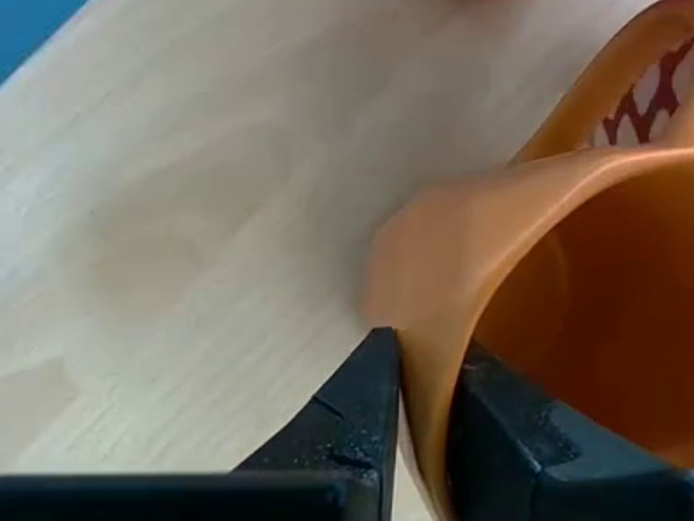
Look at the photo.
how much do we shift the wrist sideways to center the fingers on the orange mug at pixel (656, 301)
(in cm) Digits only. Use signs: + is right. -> 5.9
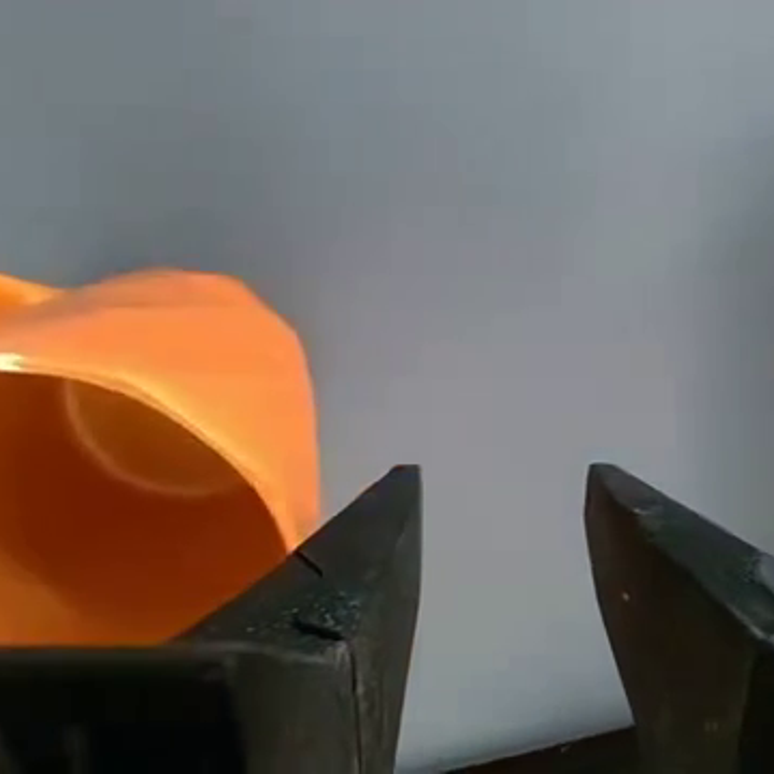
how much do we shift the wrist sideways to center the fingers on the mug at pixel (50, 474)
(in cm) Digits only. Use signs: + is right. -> -11.2
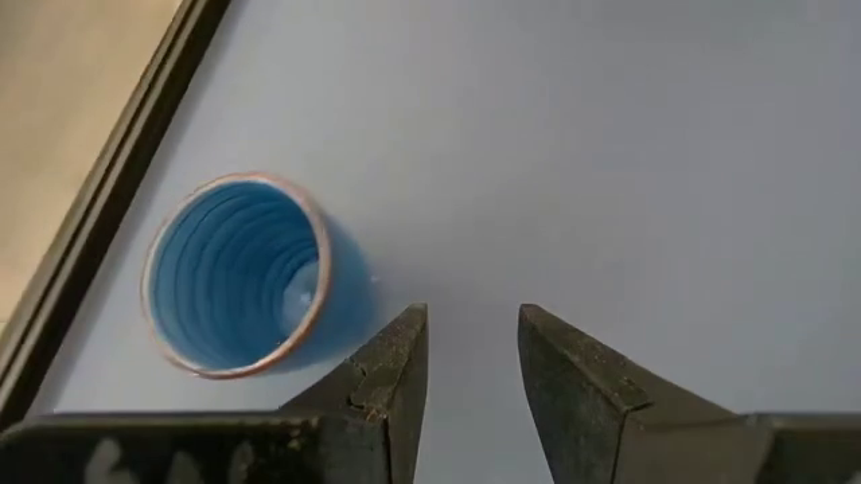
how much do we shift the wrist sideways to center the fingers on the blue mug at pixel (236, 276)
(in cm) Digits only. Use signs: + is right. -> -11.6
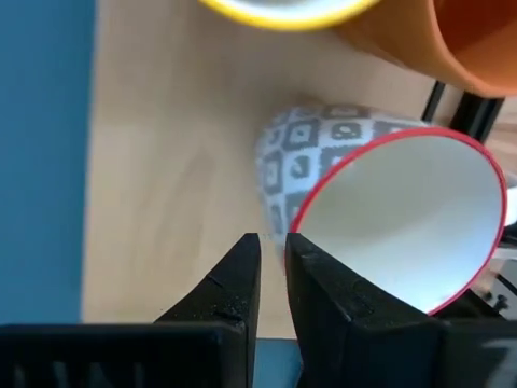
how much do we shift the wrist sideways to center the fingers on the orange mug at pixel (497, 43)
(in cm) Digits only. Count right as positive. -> 9.7
